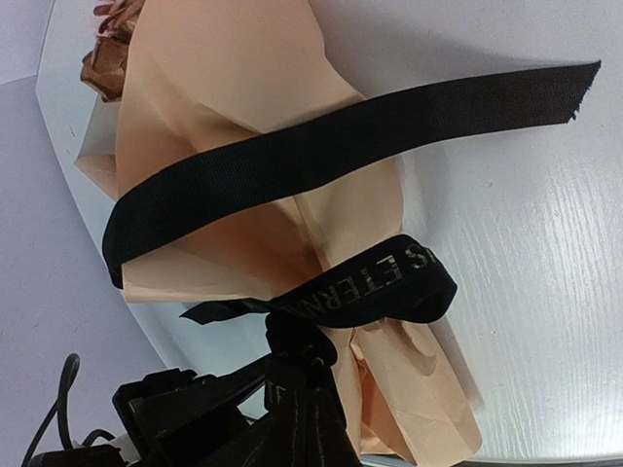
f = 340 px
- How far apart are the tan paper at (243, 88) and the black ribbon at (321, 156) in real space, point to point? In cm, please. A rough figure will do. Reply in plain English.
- Straight-line distance, the tan paper at (243, 88) to the black ribbon at (321, 156): 4 centimetres.
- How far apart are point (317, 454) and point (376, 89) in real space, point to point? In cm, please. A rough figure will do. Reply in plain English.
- Straight-line distance, point (317, 454) to point (376, 89): 16 centimetres.
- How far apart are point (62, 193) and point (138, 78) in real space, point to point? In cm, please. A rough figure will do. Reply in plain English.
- Straight-line distance, point (62, 193) to point (138, 78): 57 centimetres.
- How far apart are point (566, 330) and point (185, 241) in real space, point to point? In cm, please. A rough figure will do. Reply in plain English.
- Straight-line distance, point (566, 330) to point (185, 241): 20 centimetres.
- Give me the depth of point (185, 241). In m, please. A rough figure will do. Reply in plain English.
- The camera sees point (185, 241) at a depth of 0.13 metres.
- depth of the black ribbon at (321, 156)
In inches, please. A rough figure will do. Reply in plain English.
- The black ribbon at (321, 156) has a depth from the camera of 5 inches.
